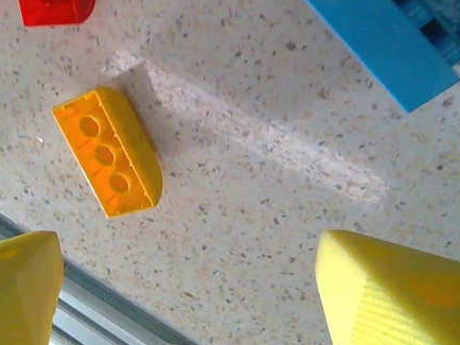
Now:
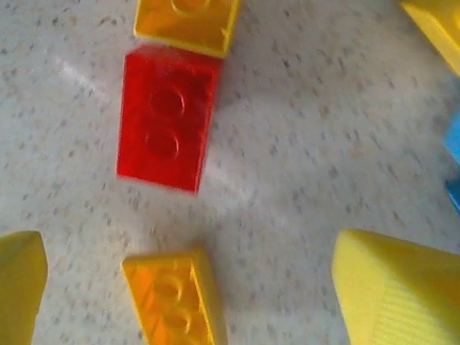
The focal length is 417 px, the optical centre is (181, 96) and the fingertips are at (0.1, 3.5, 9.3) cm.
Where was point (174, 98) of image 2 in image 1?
out of view
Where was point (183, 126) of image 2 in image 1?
out of view
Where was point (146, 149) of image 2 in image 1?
out of view
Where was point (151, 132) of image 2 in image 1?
out of view
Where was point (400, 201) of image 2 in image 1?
out of view
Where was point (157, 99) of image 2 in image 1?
out of view
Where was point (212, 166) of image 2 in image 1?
[111, 16]
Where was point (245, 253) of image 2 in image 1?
[158, 92]
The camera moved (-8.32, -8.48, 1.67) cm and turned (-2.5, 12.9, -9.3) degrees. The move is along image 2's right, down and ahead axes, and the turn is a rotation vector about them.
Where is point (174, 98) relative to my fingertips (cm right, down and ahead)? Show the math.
Match in image 1: out of view, so can't triangulate
Depth ≈ 14.3 cm
Right of the camera = (x − centre x) × depth ÷ focal length = (174 − 181) × 14.3 ÷ 417 = -0.2 cm
Down from the camera = (y − centre y) × depth ÷ focal length = (98 − 96) × 14.3 ÷ 417 = 0.1 cm
Offset = (right, down, depth) − fingertips = (-0.2, 0.1, 14.3) − (0.1, 3.5, 9.3) = (-0.3, -3.4, 5.0) cm
If I closed now, would that point be between the fingertips? no
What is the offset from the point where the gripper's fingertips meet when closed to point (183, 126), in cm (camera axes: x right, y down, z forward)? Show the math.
Match in image 1: out of view, so can't triangulate
Depth ≈ 14.5 cm
Right of the camera = (x − centre x) × depth ÷ focal length = (183 − 181) × 14.5 ÷ 417 = 0.1 cm
Down from the camera = (y − centre y) × depth ÷ focal length = (126 − 96) × 14.5 ÷ 417 = 1.0 cm
Offset = (right, down, depth) − fingertips = (0.1, 1.0, 14.5) − (0.1, 3.5, 9.3) = (0.0, -2.5, 5.2) cm
If I closed now, would that point be between the fingertips? no
